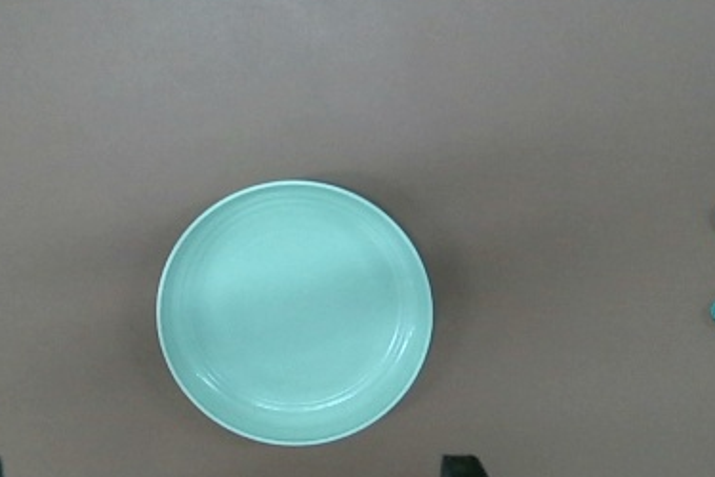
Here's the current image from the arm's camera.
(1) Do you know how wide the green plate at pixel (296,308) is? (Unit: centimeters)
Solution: 19.8 cm.
